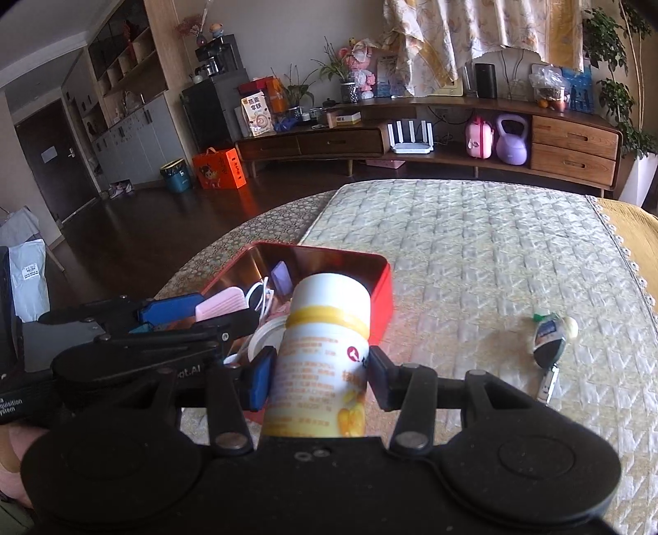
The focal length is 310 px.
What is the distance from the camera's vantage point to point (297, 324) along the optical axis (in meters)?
0.132

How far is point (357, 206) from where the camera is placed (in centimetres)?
51.2

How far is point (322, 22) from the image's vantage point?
4.874ft

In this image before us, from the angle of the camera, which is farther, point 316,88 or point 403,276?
point 316,88

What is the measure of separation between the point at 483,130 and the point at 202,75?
2.151 metres

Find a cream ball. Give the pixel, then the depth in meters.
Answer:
[571, 326], 0.223 meters

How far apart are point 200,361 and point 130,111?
3876 mm

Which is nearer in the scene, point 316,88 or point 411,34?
point 411,34

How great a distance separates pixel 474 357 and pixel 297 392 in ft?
0.712

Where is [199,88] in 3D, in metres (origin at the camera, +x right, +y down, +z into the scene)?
(-0.960, -1.494, 1.904)

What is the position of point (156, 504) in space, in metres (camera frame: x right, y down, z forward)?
(-0.027, 0.037, 0.034)

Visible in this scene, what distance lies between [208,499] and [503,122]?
69.34 inches

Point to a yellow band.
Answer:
(327, 317)

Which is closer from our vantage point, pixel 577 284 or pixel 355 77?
pixel 577 284

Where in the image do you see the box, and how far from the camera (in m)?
(380, 296), 0.275 m

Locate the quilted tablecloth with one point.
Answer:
(472,255)

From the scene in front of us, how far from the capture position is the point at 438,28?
3.737ft

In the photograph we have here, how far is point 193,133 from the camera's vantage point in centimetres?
234.7

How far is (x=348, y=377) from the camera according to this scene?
0.370ft

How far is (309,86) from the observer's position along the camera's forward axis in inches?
74.27

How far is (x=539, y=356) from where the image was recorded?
222mm
